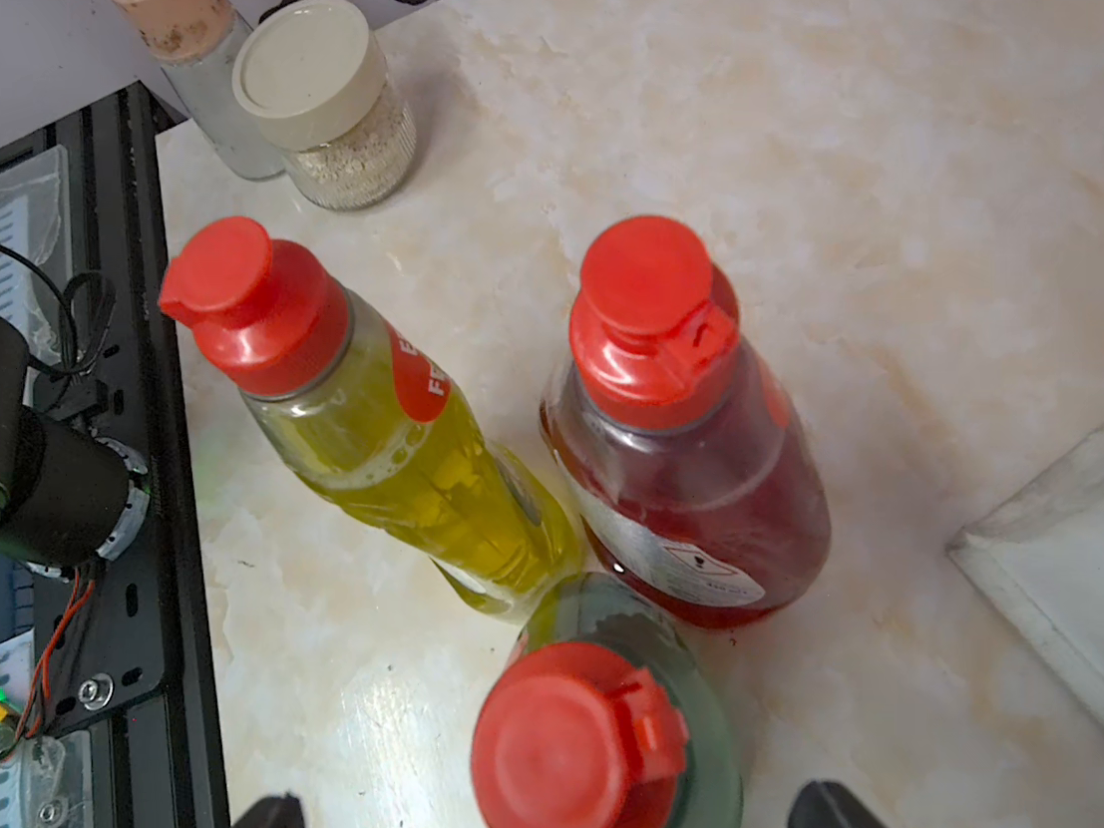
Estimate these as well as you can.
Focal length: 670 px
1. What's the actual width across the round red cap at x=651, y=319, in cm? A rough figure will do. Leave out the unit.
3
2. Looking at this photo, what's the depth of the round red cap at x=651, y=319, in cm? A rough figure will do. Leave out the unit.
10
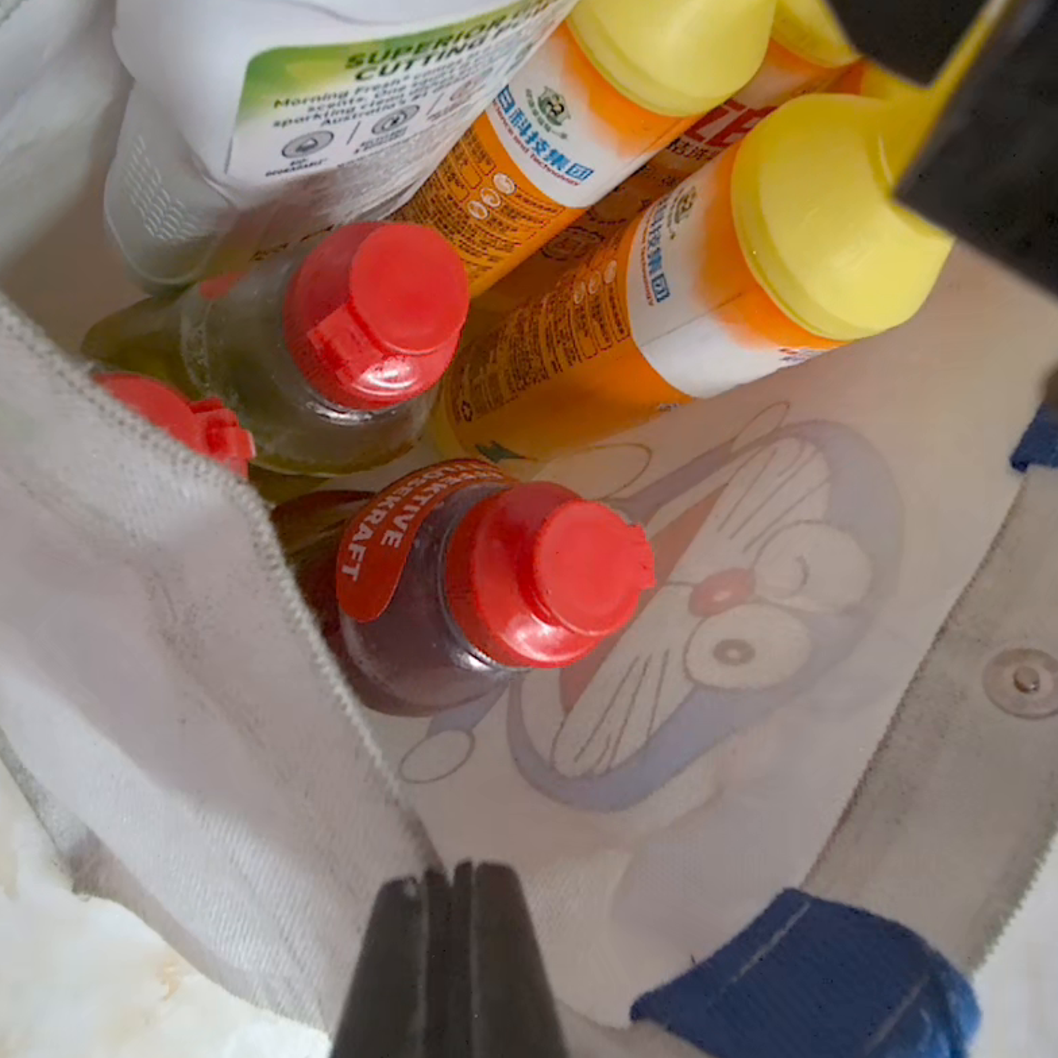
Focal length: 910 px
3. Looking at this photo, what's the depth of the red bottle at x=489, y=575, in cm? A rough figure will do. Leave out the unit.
16
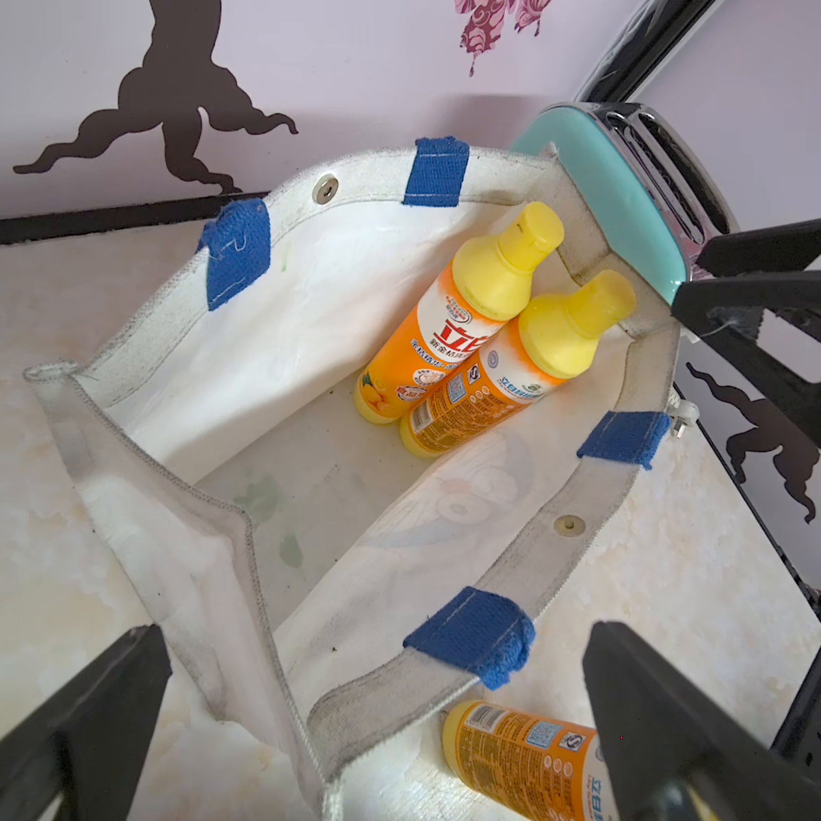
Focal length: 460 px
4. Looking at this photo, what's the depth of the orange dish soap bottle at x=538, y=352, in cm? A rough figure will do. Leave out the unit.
29
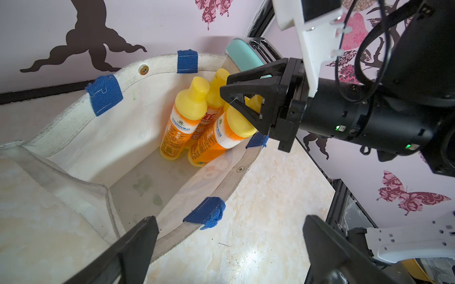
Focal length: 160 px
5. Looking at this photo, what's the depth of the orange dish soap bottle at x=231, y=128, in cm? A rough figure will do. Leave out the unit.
23
